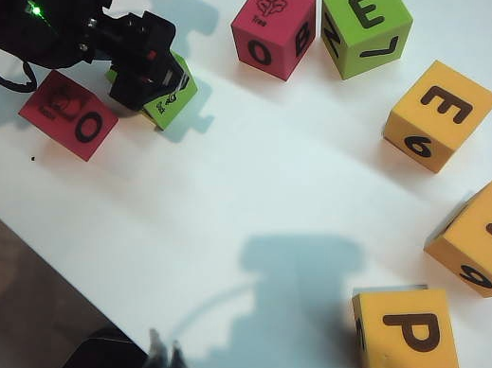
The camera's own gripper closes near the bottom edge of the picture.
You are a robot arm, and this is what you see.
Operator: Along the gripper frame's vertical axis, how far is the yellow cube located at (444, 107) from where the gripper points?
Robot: down by 2.4 cm
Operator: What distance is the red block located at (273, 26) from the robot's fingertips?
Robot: ~30.5 cm
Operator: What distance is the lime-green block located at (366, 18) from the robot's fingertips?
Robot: ~31.6 cm
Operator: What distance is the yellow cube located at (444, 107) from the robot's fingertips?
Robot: ~28.0 cm
